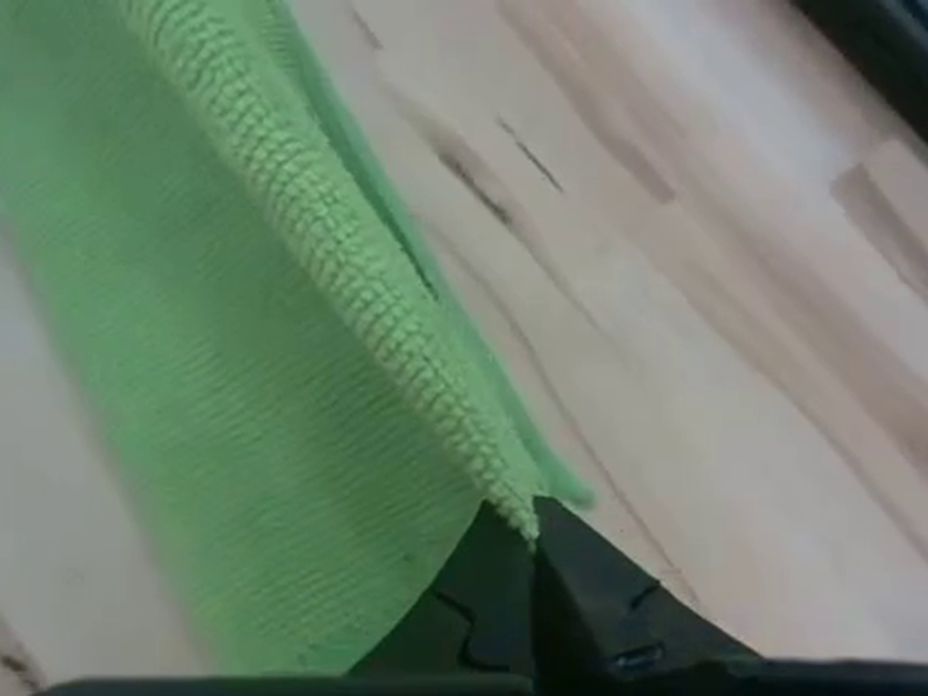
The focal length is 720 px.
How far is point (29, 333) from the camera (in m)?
0.162
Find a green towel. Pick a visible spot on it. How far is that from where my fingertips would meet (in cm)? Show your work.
Where the fingertips would meet: at (513, 525), depth ≈ 10.9 cm
Green towel: at (317, 428), depth ≈ 15.0 cm
Ahead = object depth − fingertip depth = 15.0 − 10.9 = 4.1 cm
Right of the fingertips ≈ -3.7 cm
Down from the fingertips ≈ -1.3 cm
Total distance = √(ahead² + right² + down²) = √(4.1² + (-3.7)² + (-1.3)²) = 5.7 cm
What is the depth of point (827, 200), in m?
0.226
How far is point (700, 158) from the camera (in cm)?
22.0
